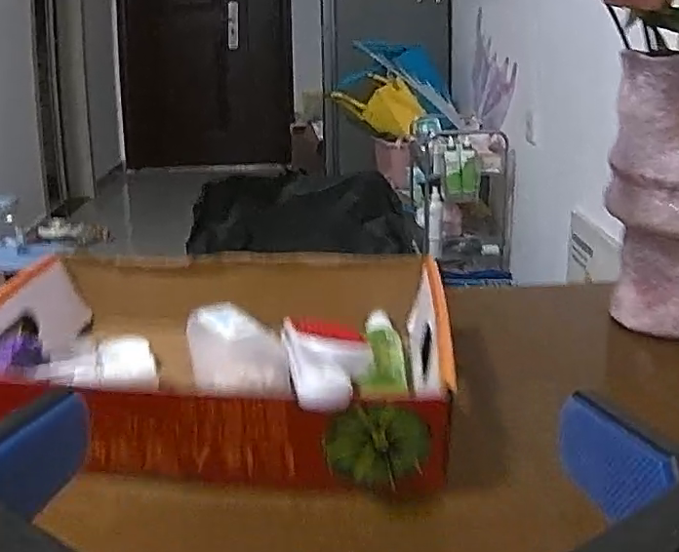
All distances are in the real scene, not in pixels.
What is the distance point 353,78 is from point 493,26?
0.774 m

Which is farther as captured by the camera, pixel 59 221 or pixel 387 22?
pixel 59 221

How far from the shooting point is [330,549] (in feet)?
1.199

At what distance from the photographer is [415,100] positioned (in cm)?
267.1

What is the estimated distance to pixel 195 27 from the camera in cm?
463.6

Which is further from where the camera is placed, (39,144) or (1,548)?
(39,144)

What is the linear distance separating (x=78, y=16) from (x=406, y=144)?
8.111 feet

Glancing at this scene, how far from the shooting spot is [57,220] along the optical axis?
139.15 inches

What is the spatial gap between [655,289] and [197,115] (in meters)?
4.561

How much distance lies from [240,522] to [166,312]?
27.9cm

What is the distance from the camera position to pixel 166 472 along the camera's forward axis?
1.352ft

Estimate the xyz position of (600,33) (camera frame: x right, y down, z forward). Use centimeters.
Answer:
(54.3, -49.4, 137.5)

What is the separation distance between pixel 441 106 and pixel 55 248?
1.729m

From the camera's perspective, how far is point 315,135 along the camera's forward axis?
4273 millimetres

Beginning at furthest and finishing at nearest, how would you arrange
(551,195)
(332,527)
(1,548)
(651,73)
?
(551,195)
(651,73)
(332,527)
(1,548)

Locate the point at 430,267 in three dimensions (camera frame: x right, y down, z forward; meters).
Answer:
(0.072, -0.006, 0.572)

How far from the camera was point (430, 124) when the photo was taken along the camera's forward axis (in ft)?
7.958

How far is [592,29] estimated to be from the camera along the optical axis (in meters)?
1.418

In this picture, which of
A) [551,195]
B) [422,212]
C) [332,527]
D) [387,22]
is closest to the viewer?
[332,527]

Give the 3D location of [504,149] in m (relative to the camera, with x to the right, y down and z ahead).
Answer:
(0.491, -0.370, 2.095)

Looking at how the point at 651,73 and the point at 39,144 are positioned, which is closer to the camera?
the point at 651,73

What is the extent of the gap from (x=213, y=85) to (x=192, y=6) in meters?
0.564

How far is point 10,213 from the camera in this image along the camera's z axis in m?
2.930
